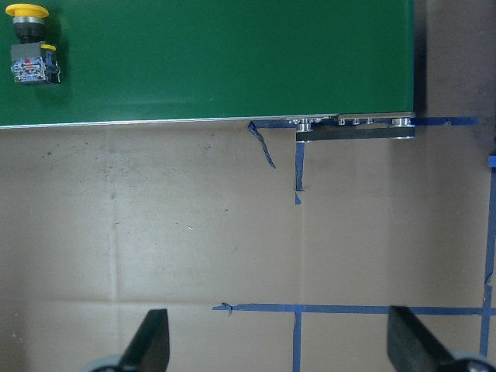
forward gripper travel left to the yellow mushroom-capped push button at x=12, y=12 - 0.244 meters
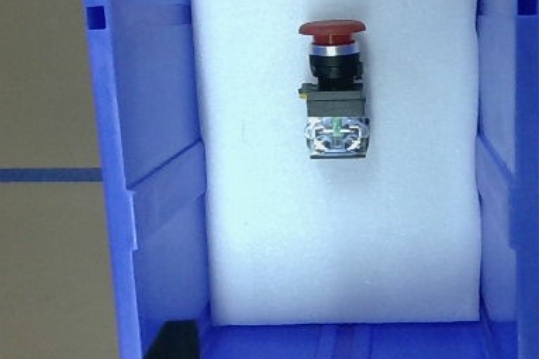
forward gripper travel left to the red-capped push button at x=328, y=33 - 0.208 meters
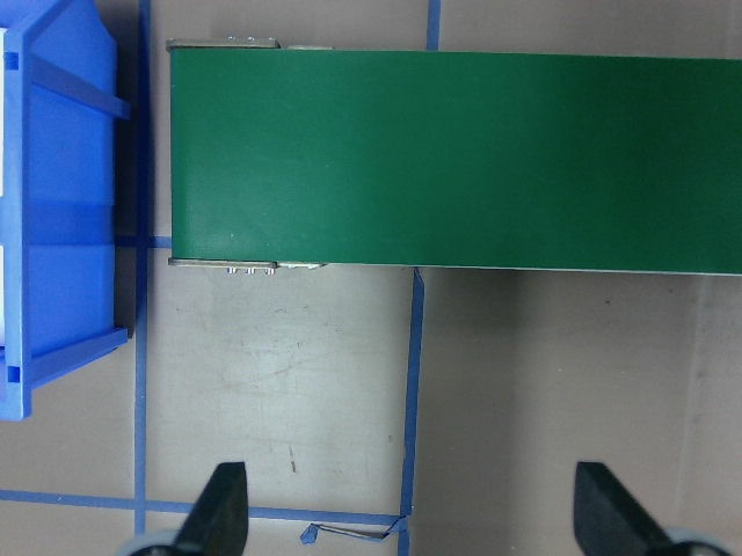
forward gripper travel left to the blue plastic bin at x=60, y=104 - 0.223 meters
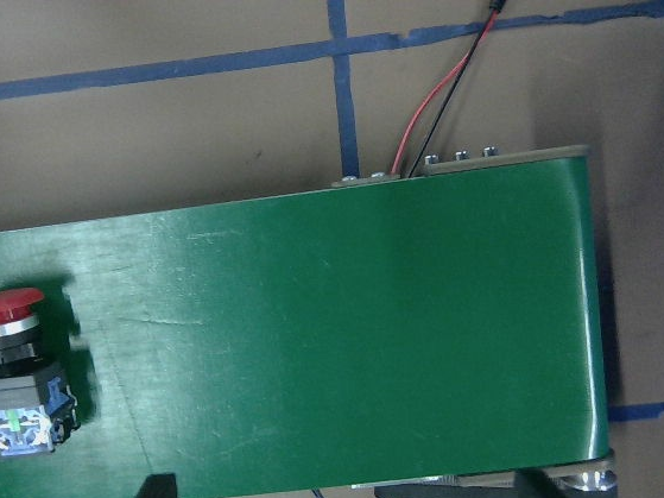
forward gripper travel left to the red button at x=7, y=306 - 0.111 meters
